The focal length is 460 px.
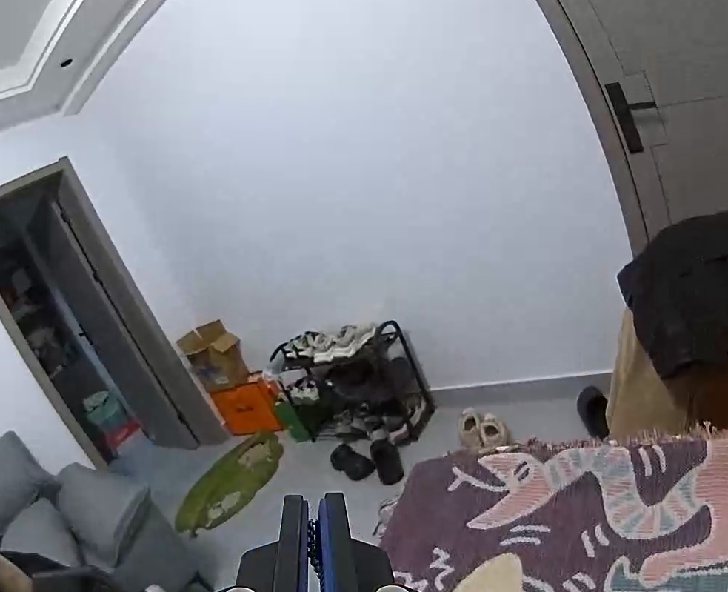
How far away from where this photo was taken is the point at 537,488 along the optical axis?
0.440 metres

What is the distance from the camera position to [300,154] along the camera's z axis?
6.124 feet

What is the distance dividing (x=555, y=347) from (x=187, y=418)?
7.380 ft

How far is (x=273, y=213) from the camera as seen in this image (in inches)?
80.72

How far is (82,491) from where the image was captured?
1.437m

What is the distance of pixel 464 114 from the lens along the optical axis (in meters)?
1.519

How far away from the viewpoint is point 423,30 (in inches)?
56.60

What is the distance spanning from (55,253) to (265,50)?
75.54 inches

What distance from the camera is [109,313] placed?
2508mm

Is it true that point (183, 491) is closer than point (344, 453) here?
No

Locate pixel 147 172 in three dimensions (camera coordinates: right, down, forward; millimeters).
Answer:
(-1161, -738, 2276)

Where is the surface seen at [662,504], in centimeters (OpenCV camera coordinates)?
(30.5, 18.2, 34.8)

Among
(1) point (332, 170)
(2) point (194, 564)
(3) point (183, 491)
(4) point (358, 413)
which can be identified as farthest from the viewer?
(3) point (183, 491)

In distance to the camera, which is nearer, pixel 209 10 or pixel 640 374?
pixel 640 374

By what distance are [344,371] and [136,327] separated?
4.567 feet

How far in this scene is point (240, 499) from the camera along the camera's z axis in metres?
1.991

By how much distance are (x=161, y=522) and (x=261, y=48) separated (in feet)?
6.249

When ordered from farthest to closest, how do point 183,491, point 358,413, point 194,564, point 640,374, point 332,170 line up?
point 183,491 > point 358,413 > point 332,170 > point 194,564 > point 640,374

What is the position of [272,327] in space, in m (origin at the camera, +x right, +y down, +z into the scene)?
(-0.480, 0.163, 2.363)

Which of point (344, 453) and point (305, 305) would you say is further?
point (305, 305)

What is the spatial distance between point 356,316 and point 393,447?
2.012ft

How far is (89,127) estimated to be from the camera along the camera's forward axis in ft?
7.625

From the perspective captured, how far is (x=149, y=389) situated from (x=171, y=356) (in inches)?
15.20
